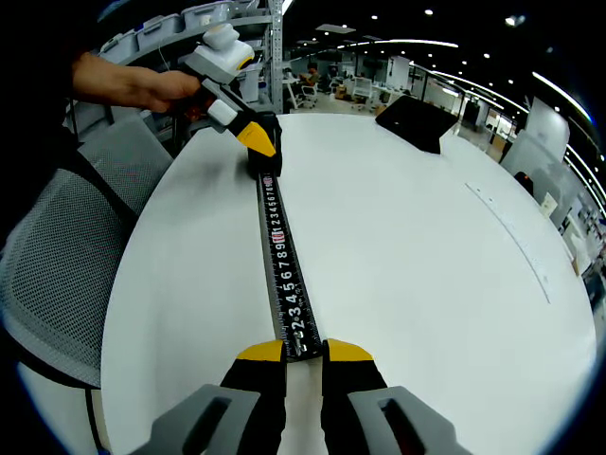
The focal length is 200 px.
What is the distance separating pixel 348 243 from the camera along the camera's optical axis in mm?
187

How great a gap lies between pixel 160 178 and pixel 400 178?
43.1cm

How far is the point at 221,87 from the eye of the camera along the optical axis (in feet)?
0.642

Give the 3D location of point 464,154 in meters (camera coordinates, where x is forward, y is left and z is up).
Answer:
(0.465, -0.529, 0.291)

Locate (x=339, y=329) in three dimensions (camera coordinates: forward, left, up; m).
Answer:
(0.133, -0.024, -0.063)

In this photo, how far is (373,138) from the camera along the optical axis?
401 millimetres

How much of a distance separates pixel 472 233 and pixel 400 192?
124mm

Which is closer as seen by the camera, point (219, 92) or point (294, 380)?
point (294, 380)

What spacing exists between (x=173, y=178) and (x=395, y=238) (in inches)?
13.45

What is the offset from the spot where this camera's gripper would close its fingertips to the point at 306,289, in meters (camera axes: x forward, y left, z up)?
(0.016, 0.004, 0.027)

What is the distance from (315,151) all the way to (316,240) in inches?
8.22

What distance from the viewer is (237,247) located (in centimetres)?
17.9

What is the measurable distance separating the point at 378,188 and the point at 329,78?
17.479 ft

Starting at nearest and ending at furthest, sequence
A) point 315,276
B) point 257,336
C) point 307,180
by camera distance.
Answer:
point 257,336 < point 315,276 < point 307,180

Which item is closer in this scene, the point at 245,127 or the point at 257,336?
the point at 257,336

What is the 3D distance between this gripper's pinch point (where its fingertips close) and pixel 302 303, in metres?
0.021

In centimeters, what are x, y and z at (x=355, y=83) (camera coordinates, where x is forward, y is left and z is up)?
(287.7, -95.0, 300.3)

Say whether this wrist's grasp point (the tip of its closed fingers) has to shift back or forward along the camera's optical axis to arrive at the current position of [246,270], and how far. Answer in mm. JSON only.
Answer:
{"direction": "forward", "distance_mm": 38}

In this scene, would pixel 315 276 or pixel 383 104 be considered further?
pixel 383 104

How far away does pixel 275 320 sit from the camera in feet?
0.442

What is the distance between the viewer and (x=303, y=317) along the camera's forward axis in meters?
0.124

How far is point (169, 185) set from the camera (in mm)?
260

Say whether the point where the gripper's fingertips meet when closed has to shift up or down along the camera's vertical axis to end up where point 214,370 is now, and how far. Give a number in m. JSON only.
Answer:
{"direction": "down", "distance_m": 0.027}

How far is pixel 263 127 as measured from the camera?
21.9cm

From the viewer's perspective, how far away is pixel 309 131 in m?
0.404

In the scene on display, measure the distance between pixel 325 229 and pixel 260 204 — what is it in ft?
0.247

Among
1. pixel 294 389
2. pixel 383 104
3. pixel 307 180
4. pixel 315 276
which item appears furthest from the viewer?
pixel 383 104
